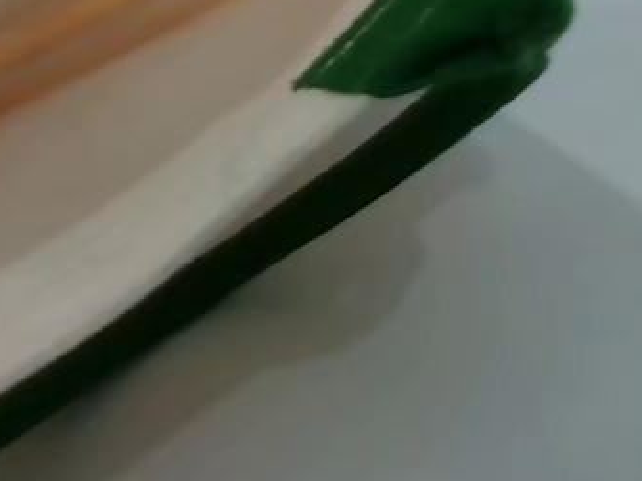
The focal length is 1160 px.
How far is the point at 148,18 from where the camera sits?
0.391 meters

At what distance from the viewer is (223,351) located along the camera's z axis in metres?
0.342

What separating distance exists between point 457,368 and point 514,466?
3.8 centimetres

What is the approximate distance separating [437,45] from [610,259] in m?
0.169

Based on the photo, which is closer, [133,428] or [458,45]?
[458,45]

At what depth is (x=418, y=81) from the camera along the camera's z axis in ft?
0.681

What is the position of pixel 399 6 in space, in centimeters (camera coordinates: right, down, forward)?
(1.3, -3.9, 20.2)

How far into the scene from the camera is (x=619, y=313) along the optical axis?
33.8 cm

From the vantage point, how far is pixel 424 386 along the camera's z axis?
1.059ft

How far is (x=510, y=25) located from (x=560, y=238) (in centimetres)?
16.8

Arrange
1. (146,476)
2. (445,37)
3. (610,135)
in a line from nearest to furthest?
(445,37) → (146,476) → (610,135)

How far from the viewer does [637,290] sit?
1.131 ft

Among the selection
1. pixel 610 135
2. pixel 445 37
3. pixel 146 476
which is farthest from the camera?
pixel 610 135

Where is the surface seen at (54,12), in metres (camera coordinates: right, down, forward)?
(-0.084, -0.072, 0.365)

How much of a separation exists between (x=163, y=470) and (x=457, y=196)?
0.140 metres

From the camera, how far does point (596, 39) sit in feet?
1.480

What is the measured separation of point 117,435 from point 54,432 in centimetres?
1.9

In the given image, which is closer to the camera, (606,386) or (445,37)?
(445,37)

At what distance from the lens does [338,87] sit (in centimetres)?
20.8

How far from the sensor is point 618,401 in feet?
1.022

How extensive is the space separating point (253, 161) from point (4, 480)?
0.492 feet

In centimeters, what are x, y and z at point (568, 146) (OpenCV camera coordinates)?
(8.2, -3.1, 40.1)
